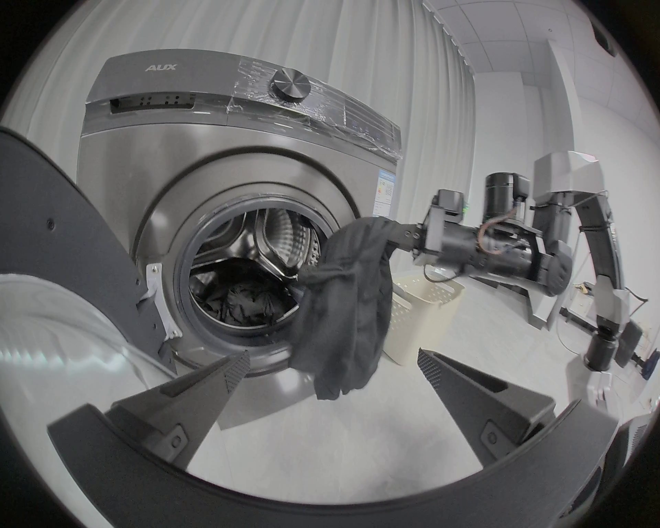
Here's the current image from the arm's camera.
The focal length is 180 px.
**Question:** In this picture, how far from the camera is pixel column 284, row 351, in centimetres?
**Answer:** 38.3 cm.

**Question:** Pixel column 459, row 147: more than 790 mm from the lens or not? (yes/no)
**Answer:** Yes.

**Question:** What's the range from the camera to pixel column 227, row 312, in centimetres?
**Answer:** 43.1 cm.

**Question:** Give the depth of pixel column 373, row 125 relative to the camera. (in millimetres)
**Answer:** 303 mm.

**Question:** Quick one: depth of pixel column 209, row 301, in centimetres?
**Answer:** 47.7 cm.

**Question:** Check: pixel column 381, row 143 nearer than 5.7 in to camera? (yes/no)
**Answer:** No.

